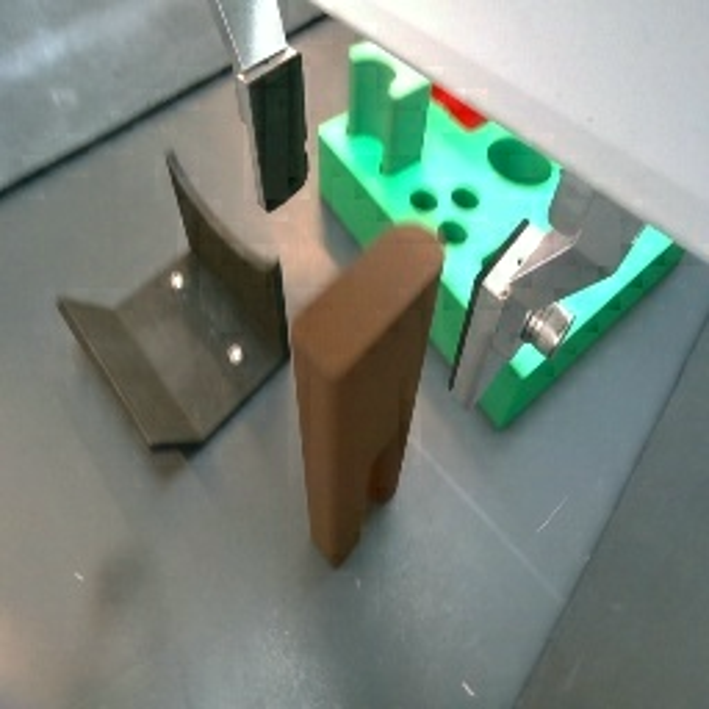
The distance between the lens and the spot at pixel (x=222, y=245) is 298 mm.
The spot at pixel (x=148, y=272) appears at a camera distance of 355 mm.
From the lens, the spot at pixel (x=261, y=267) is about 267 mm away.
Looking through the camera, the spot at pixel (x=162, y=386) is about 295 mm away.
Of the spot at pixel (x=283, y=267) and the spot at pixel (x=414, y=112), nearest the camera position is the spot at pixel (x=414, y=112).
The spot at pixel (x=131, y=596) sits 243 mm from the camera.
